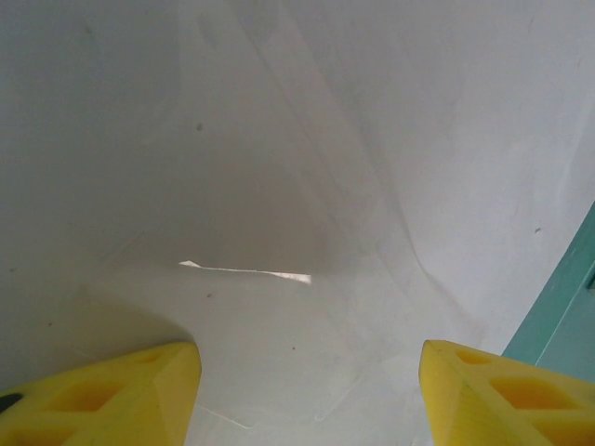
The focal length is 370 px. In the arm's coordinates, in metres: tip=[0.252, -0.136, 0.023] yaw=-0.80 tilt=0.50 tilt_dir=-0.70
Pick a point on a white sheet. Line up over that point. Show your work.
White sheet: pixel (307, 186)
Spot straight below the gripper: (285, 331)
Gap right in the image ≈ 0.006 m
Gap up in the image ≈ 0.043 m
Image right, in the arm's axes = (cos(yaw), sin(yaw)) = (cos(-0.80), sin(-0.80)) = (0.697, -0.717)
Image up, in the arm's axes = (-sin(yaw), cos(yaw)) = (0.717, 0.697)
Move = gap right × image right + gap up × image up = 0.006 × (0.697, -0.717) + 0.043 × (0.717, 0.697) = (0.035, 0.026) m
New position = tip + move = (0.252, -0.136) + (0.035, 0.026) = (0.287, -0.110) m
Length of the move = √(0.035² + 0.026²) = 0.044 m
Lined up before the move (within 0.02 m)? 0.044 ≥ 0.02, so no
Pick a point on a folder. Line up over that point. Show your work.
Folder: pixel (562, 321)
Spot straight below the gripper: (285, 331)
Gap right in the image ≈ 0.164 m
Gap up in the image ≈ -0.056 m (measured parallel to the ground, though from here the point appears above the landing spot)
Image right, in the arm's axes = (cos(yaw), sin(yaw)) = (cos(-0.80), sin(-0.80)) = (0.697, -0.717)
Image up, in the arm's axes = (-sin(yaw), cos(yaw)) = (0.717, 0.697)
Move = gap right × image right + gap up × image up = 0.164 × (0.697, -0.717) + (-0.056) × (0.717, 0.697) = (0.074, -0.157) m
New position = tip + move = (0.252, -0.136) + (0.074, -0.157) = (0.326, -0.293) m
Length of the move = √(0.074² + (-0.157)²) = 0.174 m
Lined up before the move (within 0.02 m)? 0.174 ≥ 0.02, so no
